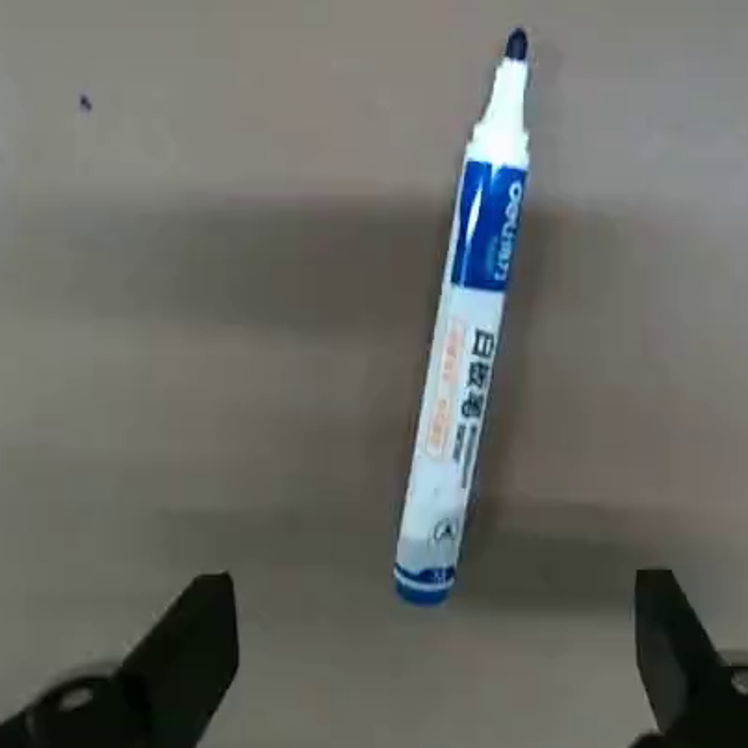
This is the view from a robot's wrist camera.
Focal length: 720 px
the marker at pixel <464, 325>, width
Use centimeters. 1.5 centimeters.
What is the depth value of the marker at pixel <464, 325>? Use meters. 0.165 meters.
